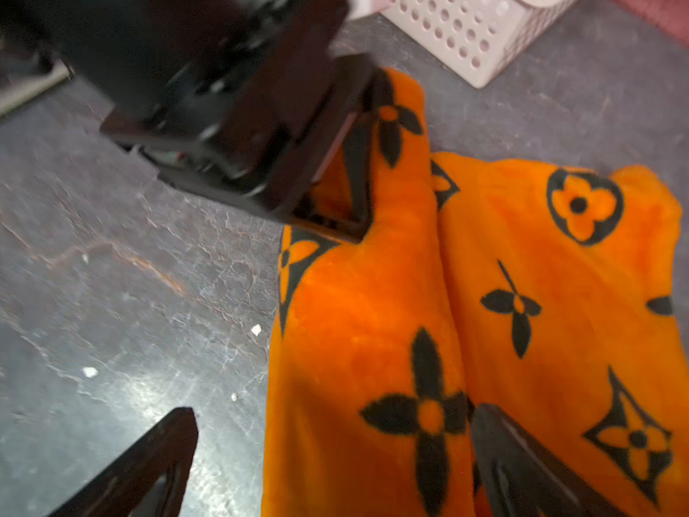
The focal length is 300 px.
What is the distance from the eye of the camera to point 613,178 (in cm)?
23.0

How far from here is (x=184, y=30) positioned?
0.076 meters

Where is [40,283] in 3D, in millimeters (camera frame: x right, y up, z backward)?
(-231, -18, -214)

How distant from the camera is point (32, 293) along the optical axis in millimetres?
212

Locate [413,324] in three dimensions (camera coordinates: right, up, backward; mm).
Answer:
(29, -26, -129)

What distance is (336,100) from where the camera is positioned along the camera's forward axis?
0.311 ft

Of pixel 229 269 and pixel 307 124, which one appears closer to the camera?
pixel 307 124

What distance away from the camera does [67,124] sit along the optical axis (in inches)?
10.03

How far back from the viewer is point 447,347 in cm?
12.9

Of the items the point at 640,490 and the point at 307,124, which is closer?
the point at 307,124

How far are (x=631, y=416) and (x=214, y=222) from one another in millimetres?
313

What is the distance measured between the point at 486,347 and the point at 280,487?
14.8cm

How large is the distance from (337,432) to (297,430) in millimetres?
17

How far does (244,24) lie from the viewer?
88 mm

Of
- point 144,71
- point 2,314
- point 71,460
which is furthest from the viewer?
point 2,314

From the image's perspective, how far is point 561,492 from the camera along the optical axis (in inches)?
2.60

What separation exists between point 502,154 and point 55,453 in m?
0.398

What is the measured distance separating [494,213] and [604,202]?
7.1 centimetres

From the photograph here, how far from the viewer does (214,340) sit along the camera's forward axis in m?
0.211

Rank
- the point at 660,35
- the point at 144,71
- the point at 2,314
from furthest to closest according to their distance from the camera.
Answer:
the point at 660,35
the point at 2,314
the point at 144,71

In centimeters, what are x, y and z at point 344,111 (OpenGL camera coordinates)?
(0.0, 4.5, -9.8)

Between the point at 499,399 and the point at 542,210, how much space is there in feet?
0.427
